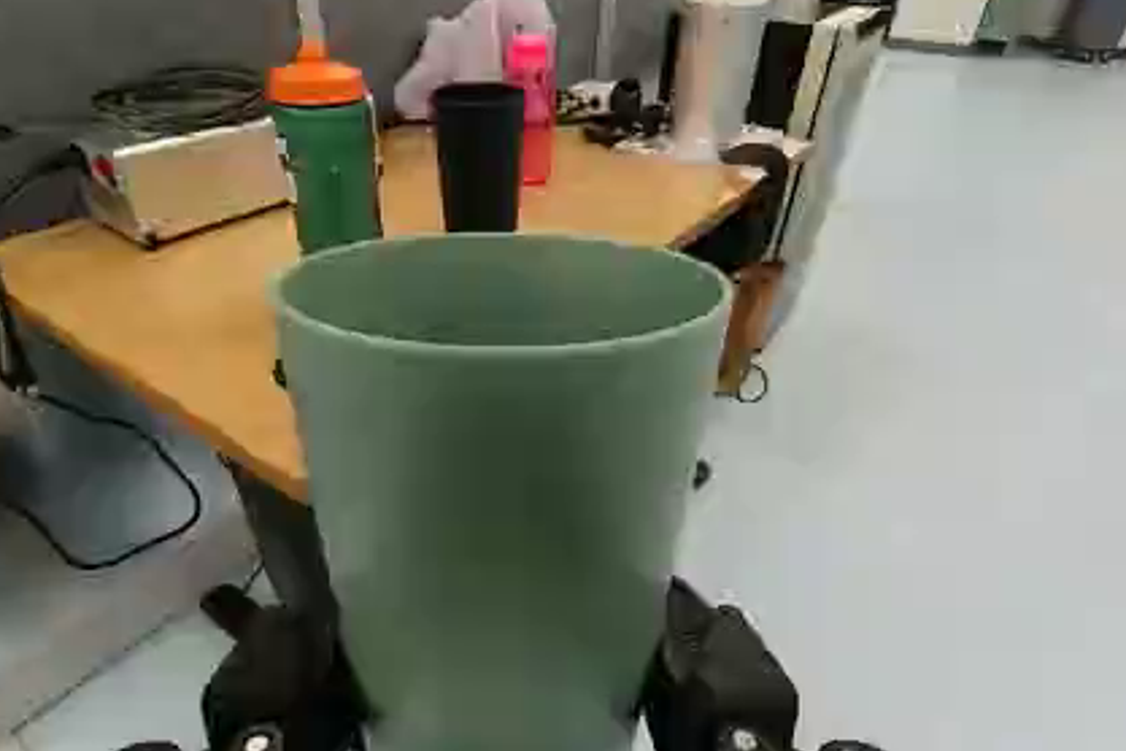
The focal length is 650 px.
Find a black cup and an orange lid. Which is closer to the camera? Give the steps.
Black cup: pixel (476, 117), depth: about 54.2 cm
Orange lid: pixel (314, 82), depth: about 40.9 cm
Compare the depths: 40.9 < 54.2
Closer to the camera: orange lid
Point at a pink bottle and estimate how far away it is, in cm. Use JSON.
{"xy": [530, 49], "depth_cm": 76.7}
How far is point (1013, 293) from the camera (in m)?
2.108
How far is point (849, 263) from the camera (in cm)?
226.4
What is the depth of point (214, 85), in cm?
78.8
